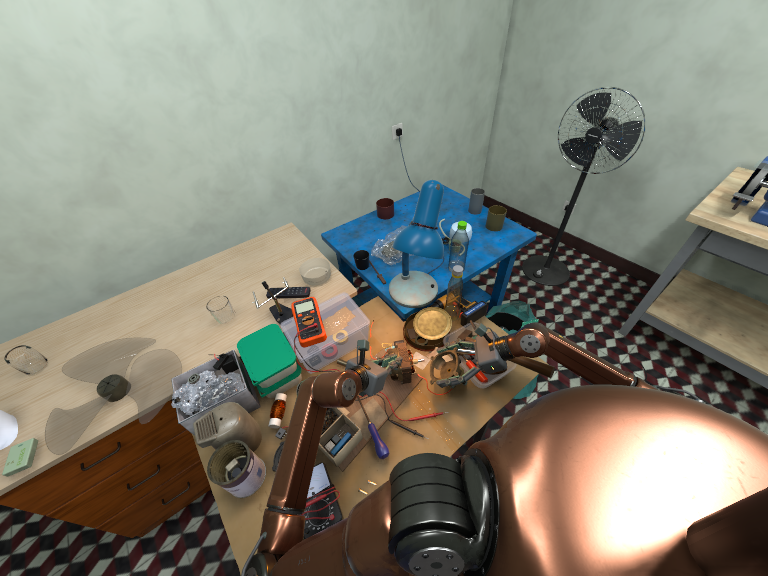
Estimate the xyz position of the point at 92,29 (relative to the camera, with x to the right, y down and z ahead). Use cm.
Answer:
(-94.8, -84.0, 105.6)

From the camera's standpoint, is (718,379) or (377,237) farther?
(718,379)

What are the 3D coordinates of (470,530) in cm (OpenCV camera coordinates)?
(9.3, 26.0, 34.8)

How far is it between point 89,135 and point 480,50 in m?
2.192

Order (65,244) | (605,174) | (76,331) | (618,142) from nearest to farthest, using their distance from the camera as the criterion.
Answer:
(76,331) < (65,244) < (618,142) < (605,174)

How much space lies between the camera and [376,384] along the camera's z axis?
781mm

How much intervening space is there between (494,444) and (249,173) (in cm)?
164.5

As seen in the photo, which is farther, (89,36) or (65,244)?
(65,244)

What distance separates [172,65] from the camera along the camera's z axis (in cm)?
122.4

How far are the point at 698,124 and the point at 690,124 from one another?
0.107 ft

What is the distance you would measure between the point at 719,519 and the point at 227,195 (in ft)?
5.964

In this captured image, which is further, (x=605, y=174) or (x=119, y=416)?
(x=605, y=174)

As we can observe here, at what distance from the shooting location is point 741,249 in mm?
1361

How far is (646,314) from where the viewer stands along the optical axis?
1812mm

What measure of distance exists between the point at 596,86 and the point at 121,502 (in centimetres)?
309.3

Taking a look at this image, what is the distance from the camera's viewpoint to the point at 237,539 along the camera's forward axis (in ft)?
2.584

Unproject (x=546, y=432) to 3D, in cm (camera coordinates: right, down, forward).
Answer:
(18.8, 16.7, 37.6)

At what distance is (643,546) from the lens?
0.959 feet

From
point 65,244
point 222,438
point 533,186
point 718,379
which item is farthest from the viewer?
point 533,186

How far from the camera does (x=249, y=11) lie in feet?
4.206

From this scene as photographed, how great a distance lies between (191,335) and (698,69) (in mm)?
2601

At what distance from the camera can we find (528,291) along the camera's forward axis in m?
2.271

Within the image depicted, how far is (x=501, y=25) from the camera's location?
2.129 metres
